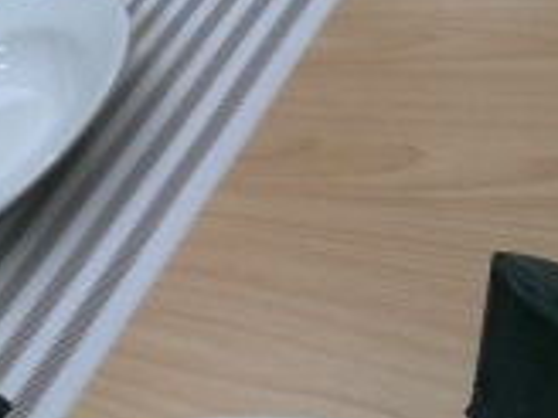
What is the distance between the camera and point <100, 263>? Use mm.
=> 289 mm
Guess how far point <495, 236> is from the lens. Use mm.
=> 235 mm
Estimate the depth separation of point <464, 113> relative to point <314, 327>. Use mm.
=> 41 mm
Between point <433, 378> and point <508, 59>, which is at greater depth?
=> point <508, 59>
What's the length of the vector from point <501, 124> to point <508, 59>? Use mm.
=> 33 mm
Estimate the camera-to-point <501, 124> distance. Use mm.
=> 265 mm
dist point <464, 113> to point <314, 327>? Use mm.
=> 98 mm
